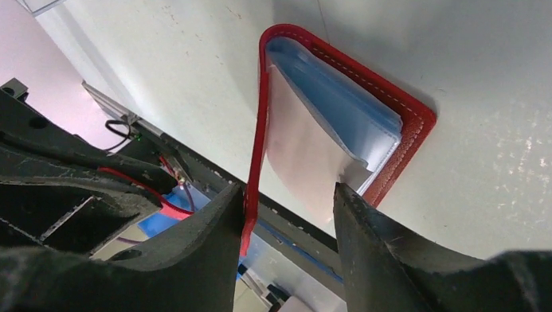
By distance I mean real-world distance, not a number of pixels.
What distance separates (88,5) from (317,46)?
0.293 meters

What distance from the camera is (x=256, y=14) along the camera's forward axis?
6.11 inches

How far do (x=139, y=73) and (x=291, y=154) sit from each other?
0.848ft

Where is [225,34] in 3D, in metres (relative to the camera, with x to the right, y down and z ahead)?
(-0.028, -0.066, 0.187)

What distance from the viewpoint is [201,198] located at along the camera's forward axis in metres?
0.607

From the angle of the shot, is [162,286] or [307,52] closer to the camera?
[162,286]

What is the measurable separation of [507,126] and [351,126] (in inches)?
2.04

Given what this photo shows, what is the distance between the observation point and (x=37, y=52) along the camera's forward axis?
2.227 feet

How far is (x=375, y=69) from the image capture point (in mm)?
126

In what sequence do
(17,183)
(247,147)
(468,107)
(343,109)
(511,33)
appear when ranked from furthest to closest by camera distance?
(247,147) → (17,183) → (343,109) → (468,107) → (511,33)

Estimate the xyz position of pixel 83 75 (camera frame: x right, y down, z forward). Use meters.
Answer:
(-0.363, -0.153, 0.654)

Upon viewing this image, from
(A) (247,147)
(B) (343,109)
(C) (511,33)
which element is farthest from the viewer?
(A) (247,147)

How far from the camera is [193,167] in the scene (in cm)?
48.5

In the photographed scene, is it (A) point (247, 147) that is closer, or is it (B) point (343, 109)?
(B) point (343, 109)

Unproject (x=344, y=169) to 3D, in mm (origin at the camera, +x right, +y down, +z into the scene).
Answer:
(30, 6, 149)

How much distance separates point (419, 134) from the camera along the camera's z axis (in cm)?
12.8

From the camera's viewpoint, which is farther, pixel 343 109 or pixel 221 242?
pixel 343 109

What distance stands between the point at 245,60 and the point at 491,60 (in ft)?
0.417

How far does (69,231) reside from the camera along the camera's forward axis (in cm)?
17.8

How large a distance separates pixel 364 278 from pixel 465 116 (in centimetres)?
6.5

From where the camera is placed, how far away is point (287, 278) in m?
0.564

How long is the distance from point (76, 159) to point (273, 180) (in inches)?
6.32

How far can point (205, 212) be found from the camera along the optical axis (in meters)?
0.108
